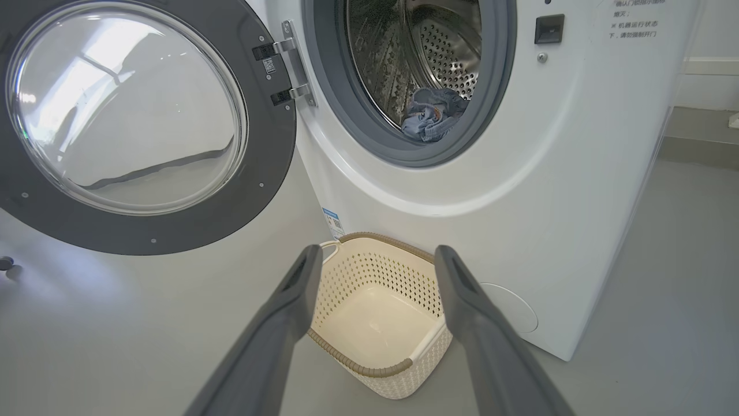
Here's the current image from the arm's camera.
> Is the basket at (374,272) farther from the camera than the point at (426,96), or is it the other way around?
the basket at (374,272)
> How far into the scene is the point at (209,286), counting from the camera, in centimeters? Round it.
around 69 centimeters
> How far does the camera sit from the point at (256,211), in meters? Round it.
around 0.52 meters
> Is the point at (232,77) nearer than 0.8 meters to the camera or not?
yes
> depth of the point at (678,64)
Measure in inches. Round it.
around 7 inches
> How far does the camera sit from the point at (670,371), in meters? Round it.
around 0.35 meters
